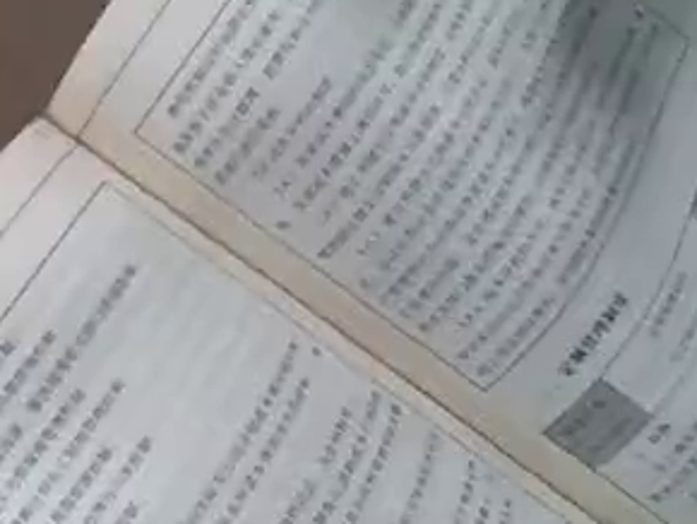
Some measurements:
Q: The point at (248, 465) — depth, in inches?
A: 8.8 inches
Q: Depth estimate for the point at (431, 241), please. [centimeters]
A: 24.9 centimeters
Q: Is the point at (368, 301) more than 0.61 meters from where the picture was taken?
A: Nope
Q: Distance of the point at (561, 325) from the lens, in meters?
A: 0.260 meters
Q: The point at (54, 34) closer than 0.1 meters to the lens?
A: Nope
